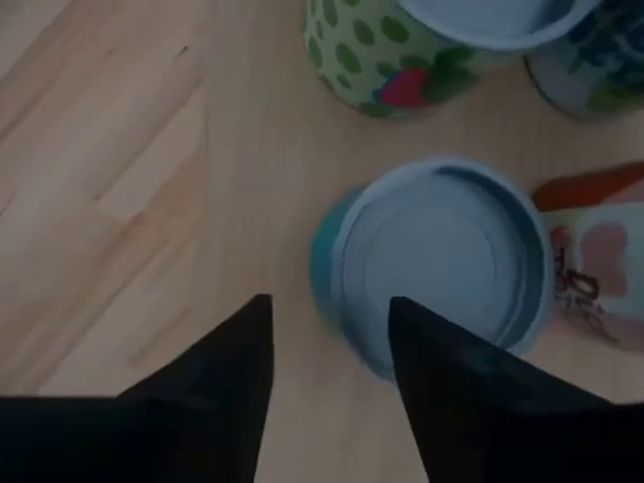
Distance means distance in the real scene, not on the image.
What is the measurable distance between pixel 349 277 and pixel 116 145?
0.683ft

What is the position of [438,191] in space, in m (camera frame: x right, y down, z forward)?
(0.034, -0.015, 0.130)

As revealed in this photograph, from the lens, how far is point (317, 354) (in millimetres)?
145

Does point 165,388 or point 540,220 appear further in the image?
point 540,220

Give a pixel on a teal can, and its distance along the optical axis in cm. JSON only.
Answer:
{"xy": [439, 262], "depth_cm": 13.0}

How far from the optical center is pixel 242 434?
69mm

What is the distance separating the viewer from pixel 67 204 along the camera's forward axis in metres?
0.26

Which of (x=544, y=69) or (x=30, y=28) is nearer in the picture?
(x=544, y=69)

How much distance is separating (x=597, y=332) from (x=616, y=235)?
0.03 metres

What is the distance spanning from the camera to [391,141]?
15.1 cm

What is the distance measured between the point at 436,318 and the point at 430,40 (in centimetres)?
6.0

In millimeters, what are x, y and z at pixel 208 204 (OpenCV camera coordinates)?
(-36, -12, 138)

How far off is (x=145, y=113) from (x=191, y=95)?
0.03 meters

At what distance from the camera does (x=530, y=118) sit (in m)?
0.16

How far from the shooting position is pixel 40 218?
256 millimetres

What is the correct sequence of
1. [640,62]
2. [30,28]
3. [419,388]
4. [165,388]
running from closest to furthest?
[165,388] < [419,388] < [640,62] < [30,28]

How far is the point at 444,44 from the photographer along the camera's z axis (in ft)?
0.32

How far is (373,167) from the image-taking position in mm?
149
